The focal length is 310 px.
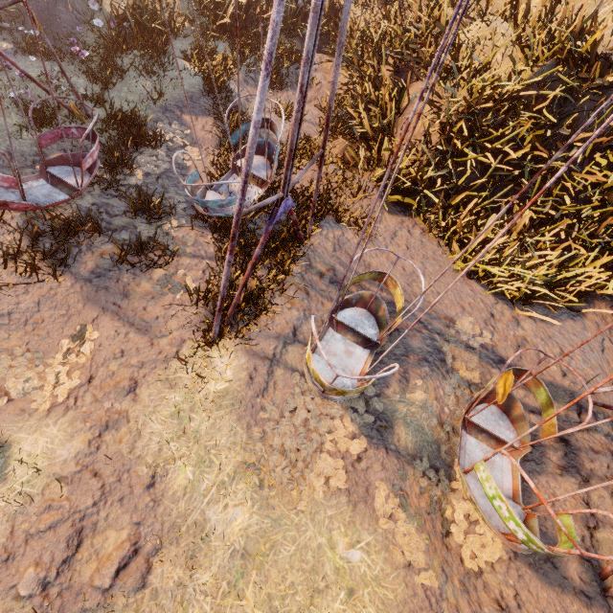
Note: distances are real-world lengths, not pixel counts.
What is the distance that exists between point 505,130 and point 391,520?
7895 mm

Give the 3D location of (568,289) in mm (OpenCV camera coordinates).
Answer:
(5929, -379, 6938)

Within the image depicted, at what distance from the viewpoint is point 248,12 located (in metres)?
11.9

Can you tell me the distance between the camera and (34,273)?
4.89m

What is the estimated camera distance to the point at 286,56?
11531 millimetres

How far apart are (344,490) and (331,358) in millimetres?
1813

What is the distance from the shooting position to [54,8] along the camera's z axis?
8672 mm

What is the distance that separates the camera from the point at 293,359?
482cm

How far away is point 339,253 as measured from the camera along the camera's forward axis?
6531 mm

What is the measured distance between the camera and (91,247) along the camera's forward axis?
5.38 meters

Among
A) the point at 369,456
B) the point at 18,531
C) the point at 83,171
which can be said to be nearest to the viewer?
the point at 18,531

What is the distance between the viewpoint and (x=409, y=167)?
770 cm

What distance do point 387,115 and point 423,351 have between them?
667 cm

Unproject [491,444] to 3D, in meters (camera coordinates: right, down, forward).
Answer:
(2.84, 2.12, 4.70)

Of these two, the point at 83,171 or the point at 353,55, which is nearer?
the point at 83,171

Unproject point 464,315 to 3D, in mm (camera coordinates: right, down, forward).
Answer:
(3179, 184, 6184)

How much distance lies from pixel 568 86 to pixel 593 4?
11.1 ft

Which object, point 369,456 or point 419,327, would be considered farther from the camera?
point 419,327

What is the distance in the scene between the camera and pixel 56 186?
5832 mm

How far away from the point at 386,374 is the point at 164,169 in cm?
690

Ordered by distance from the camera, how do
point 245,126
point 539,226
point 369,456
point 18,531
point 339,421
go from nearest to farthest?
point 18,531
point 369,456
point 339,421
point 245,126
point 539,226

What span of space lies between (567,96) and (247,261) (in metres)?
7.75
